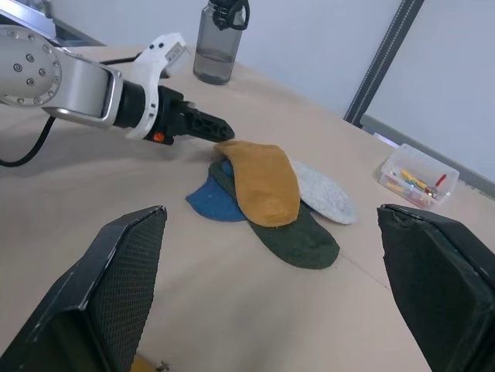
To swap the dark green sock seen at (302, 243) and the blue sock seen at (212, 201), which way should someone at the camera slide the dark green sock seen at (302, 243), right or left?
left
If a slot were cut just big enough for the blue sock seen at (212, 201) to pass through lying flat, could the mustard-yellow sock seen at (267, 189) also pass through it?
no
The arm sets a ruler down so it separates the blue sock seen at (212, 201) from the dark green sock seen at (302, 243). Which side of the ruler is the blue sock seen at (212, 201) on in the image, left or right?
left
Which of the mustard-yellow sock seen at (267, 189) or the blue sock seen at (212, 201) could be photographed in full against the smaller backdrop?
the blue sock
